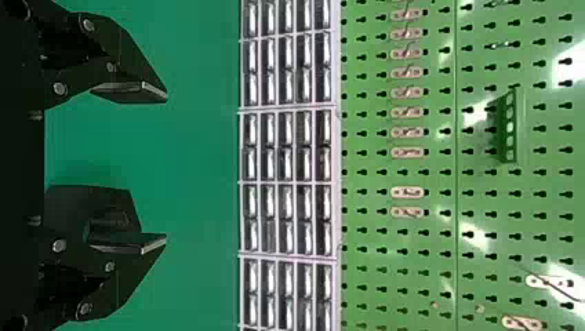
- How far is point (x=225, y=65) from where the picture was taken? A rough figure will do.
- 64 cm.
- What's the depth of point (x=442, y=160) in this frame? A rough figure will do.
- 72 cm.
- Find the depth of point (x=491, y=173). A rough figure will do.
- 70 cm.
- Estimate how far from the lens point (x=422, y=178) is. A rough figure will do.
- 73 cm.
- Which object has the greater depth, point (x=224, y=99) or point (x=363, y=59)?
- Point (x=363, y=59).
- How far off is point (x=225, y=65) from point (x=491, y=173)? A rough figure will do.
- 66 cm.
